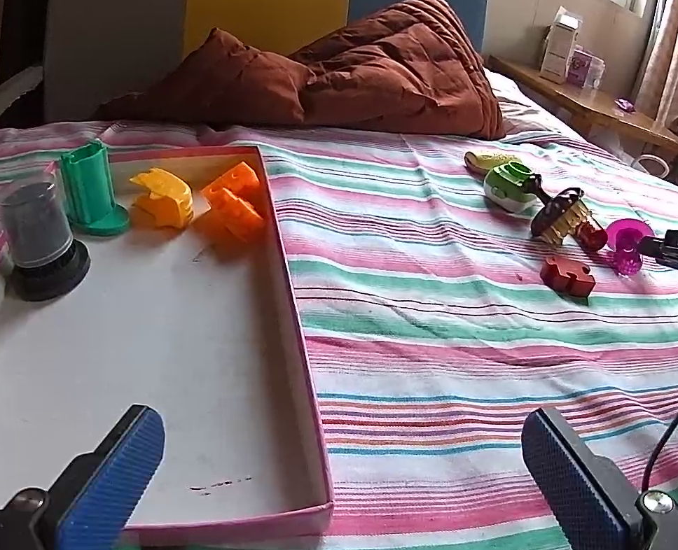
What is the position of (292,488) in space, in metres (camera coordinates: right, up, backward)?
(-0.019, -0.088, -0.162)

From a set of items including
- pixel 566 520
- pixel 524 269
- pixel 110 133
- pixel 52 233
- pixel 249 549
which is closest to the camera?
pixel 566 520

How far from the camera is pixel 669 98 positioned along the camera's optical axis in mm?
1216

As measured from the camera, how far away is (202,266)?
265mm

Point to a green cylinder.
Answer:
[90,196]

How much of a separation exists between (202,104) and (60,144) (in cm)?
17.2

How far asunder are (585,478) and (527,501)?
11.6cm

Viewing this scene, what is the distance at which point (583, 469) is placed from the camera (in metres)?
0.077

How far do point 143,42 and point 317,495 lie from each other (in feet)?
3.351

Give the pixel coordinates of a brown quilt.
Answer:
(381, 73)

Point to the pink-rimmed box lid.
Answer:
(307, 353)

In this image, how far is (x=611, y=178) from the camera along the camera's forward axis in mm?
564

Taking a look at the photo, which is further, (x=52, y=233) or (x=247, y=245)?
(x=247, y=245)

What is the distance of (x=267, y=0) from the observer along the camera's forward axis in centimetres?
83.3

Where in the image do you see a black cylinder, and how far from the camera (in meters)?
[41, 241], 0.209 meters

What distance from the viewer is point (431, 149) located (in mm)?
490

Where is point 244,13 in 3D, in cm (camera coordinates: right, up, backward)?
(-21.7, 59.9, -83.8)

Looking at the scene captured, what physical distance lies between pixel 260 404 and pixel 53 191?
0.171 meters

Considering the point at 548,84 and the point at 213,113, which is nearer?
the point at 213,113

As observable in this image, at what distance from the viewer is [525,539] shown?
0.494 feet

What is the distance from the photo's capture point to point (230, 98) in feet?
1.425
